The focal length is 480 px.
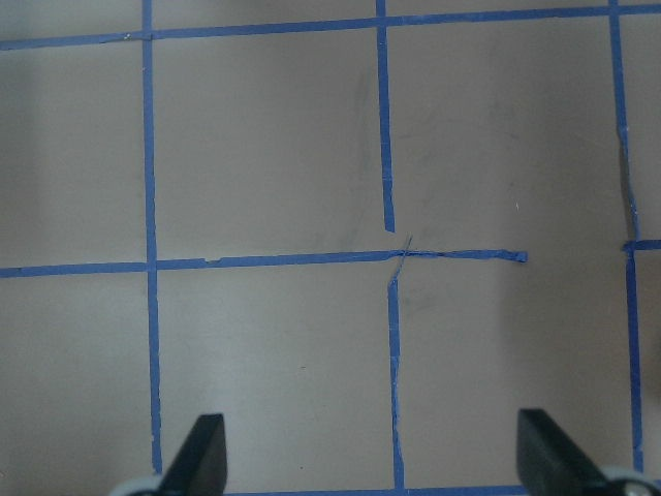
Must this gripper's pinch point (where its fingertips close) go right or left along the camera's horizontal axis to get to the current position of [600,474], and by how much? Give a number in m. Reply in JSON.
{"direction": "right", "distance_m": 0.051}

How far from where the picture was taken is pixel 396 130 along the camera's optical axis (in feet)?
1.60

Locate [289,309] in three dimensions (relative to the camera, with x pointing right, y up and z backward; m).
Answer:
(-0.048, -0.066, -0.486)

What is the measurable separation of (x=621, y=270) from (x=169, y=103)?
490 millimetres

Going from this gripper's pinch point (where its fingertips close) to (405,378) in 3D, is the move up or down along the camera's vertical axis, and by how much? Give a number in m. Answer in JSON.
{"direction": "down", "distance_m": 0.075}

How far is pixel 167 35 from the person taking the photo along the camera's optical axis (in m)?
0.50

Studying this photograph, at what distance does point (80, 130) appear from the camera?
1.625ft

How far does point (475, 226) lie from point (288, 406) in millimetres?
263

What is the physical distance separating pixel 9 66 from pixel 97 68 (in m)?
0.10

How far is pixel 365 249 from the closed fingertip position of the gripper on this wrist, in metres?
0.33

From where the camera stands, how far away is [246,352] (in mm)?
486

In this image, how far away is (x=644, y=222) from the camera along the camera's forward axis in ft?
1.57

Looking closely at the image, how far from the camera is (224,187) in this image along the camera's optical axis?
49.0 cm

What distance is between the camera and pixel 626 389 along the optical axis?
0.48 metres

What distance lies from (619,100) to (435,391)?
0.35 meters

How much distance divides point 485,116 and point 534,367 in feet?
0.85

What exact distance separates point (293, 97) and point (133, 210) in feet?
0.66

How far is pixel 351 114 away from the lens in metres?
0.49

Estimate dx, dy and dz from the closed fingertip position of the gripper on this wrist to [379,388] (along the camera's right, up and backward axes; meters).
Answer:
(0.032, -0.085, -0.323)

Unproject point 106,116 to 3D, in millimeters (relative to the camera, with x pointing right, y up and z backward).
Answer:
(-239, 134, -495)

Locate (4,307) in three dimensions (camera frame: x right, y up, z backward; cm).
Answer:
(-34.5, -6.5, -49.3)

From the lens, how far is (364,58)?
1.606 ft
